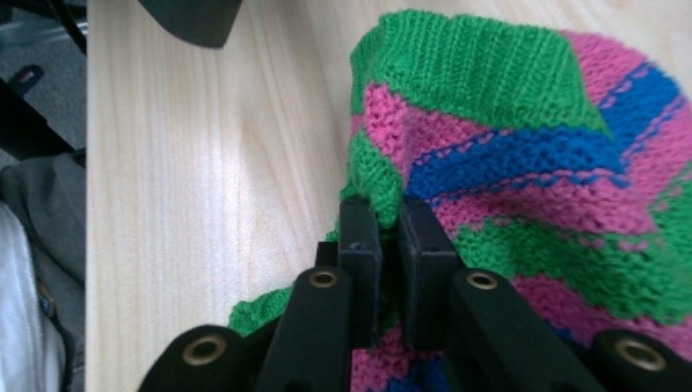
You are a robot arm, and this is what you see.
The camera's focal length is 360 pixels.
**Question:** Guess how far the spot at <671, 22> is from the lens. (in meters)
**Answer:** Roughly 0.150 m.

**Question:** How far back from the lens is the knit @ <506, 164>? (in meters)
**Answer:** Around 0.086 m.

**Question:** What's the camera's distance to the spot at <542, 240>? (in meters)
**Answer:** 0.085 m from the camera.

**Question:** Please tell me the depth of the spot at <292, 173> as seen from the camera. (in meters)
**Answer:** About 0.140 m.

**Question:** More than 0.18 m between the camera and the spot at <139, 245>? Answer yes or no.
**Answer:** No.

